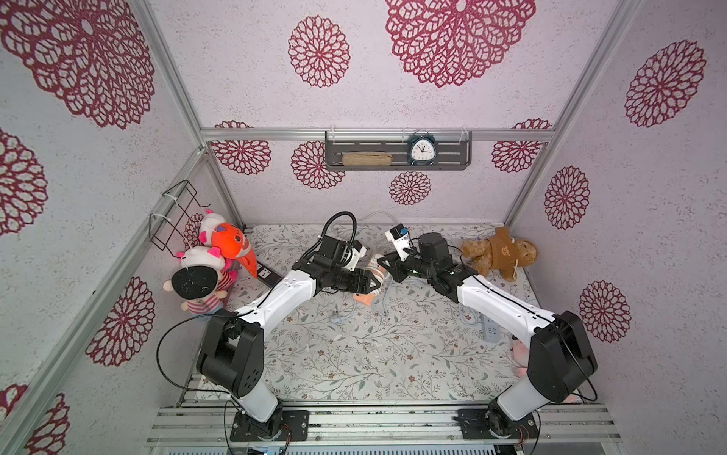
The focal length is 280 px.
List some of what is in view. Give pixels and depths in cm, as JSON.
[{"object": "teal alarm clock", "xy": [422, 153], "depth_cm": 91.7}, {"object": "tan pouch on shelf", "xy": [348, 159], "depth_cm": 89.7}, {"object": "orange fish plush toy", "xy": [232, 243], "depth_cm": 90.8}]
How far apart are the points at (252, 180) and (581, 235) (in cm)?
115.9
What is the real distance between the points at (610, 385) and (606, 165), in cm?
60.5
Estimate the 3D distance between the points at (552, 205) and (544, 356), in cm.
76.0
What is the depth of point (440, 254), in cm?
64.9
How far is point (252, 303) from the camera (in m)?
0.51
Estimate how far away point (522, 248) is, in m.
1.03
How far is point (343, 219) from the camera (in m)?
1.26
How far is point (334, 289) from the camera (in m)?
0.76
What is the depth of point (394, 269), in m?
0.74
